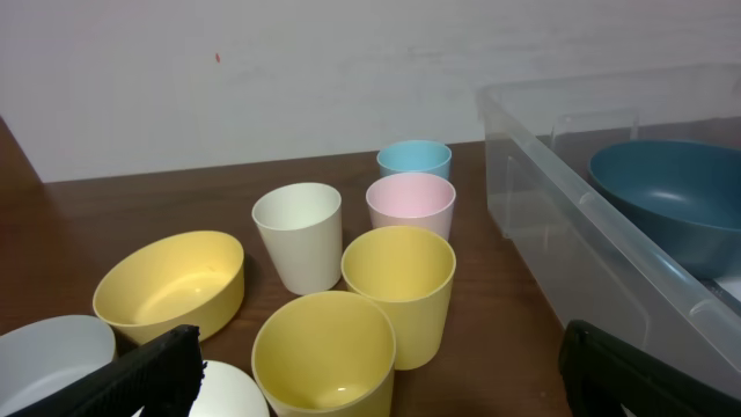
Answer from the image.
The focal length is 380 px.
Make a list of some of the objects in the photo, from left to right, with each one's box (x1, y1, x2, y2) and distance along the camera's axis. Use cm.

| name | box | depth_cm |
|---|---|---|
| white bowl | [0, 315, 116, 416] | 28.5 |
| yellow bowl | [93, 231, 244, 344] | 37.6 |
| yellow cup | [251, 291, 396, 417] | 24.6 |
| white cup | [252, 183, 342, 295] | 36.9 |
| yellow cup | [342, 226, 456, 370] | 29.6 |
| pink cup | [366, 173, 456, 240] | 35.2 |
| light blue cup | [377, 140, 452, 180] | 41.1 |
| clear plastic bin | [478, 65, 741, 398] | 21.8 |
| blue bowl | [589, 140, 741, 279] | 38.6 |

